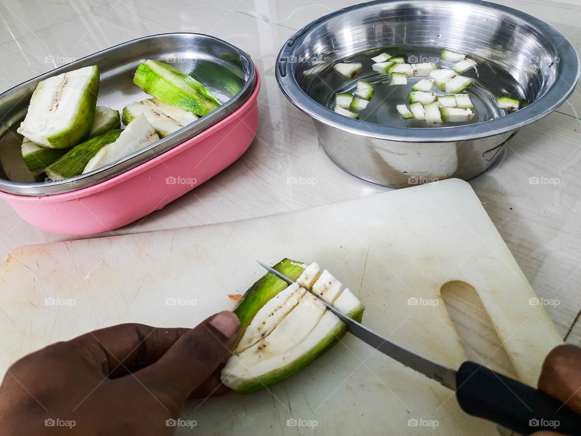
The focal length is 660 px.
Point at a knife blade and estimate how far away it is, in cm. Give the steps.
Location: (386, 344)
Edge pixels: (259, 262), (455, 386)
Apparent size = √((455 - 259)² + (386 - 262)²) = 232 px
True size ≈ 11.5 cm
Depth = focal length · true size / apparent size = 660 · 11.5 / 232 = 32.7 cm
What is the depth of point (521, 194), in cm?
44.9
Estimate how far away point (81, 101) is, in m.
0.459
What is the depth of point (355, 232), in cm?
40.7
